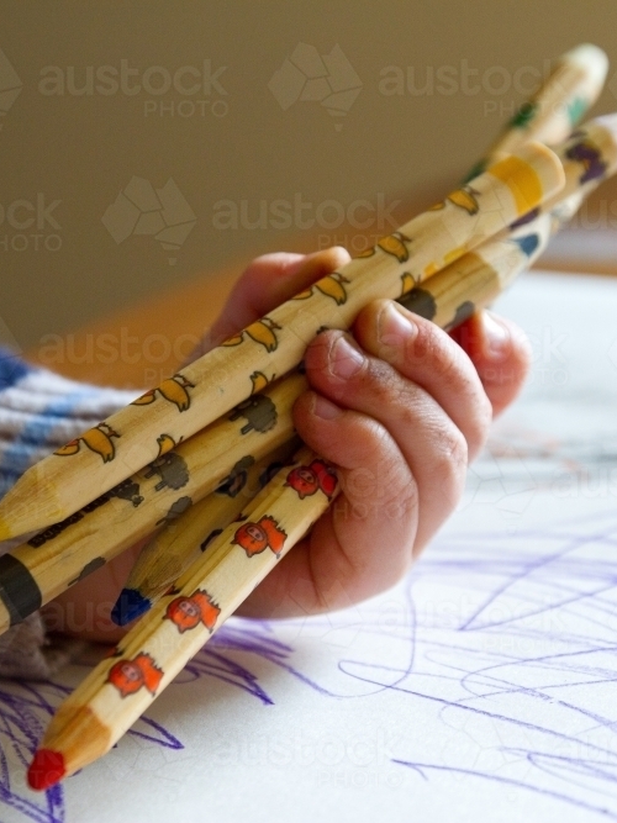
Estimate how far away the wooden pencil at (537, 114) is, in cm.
40.4
